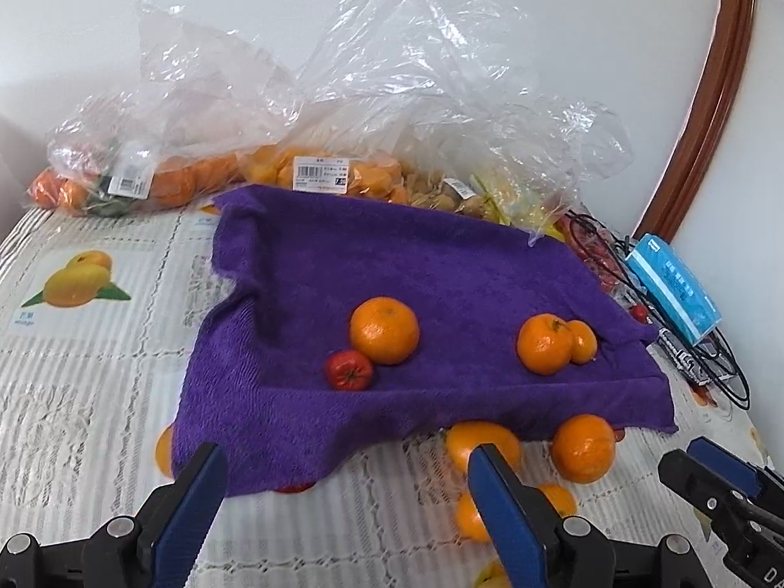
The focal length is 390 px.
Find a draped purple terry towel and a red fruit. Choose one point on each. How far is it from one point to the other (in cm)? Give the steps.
Draped purple terry towel: pixel (304, 257), depth ≈ 29.5 cm
Red fruit: pixel (349, 371), depth ≈ 20.1 cm
Offset across the image ≈ 8.9 cm
Depth offset = 29.5 - 20.1 = 9.4 cm
Straight-line distance = √(offset across the image² + depth offset²) = √(8.9² + 9.4²) = 12.9 cm
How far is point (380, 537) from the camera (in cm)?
16.6
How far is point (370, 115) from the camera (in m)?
0.306
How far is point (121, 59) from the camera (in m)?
0.301
